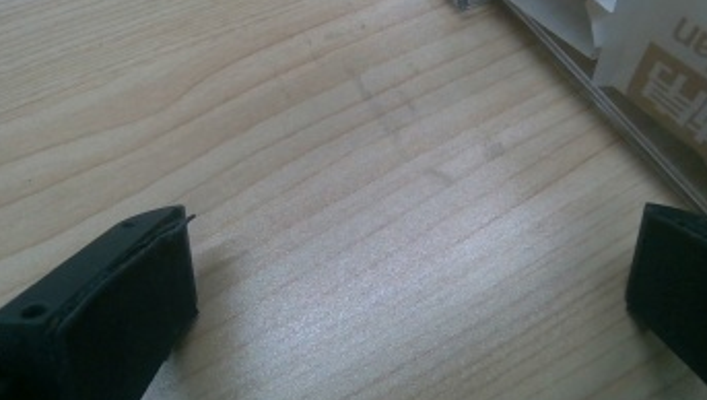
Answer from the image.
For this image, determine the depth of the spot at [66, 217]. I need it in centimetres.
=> 11.5 centimetres.
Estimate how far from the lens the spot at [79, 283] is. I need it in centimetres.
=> 6.0 centimetres.
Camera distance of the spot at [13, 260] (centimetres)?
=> 11.1 centimetres.
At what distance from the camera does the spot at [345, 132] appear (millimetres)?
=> 123 millimetres.
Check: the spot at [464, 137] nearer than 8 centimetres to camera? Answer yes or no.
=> No.
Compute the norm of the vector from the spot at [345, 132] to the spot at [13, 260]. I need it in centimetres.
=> 8.9 centimetres.
